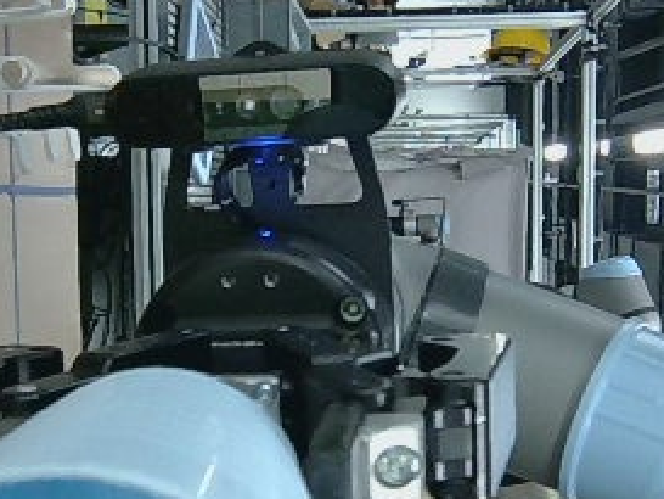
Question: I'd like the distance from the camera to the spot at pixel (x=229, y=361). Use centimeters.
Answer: That's 27.9 centimeters.

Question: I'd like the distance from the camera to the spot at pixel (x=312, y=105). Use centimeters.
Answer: That's 31.8 centimeters.

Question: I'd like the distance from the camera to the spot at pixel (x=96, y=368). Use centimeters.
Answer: That's 26.1 centimeters.

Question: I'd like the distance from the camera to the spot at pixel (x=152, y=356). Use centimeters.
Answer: That's 27.3 centimeters.

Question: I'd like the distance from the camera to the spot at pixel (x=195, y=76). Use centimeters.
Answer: That's 31.9 centimeters.

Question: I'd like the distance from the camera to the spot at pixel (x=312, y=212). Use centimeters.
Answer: That's 33.9 centimeters.

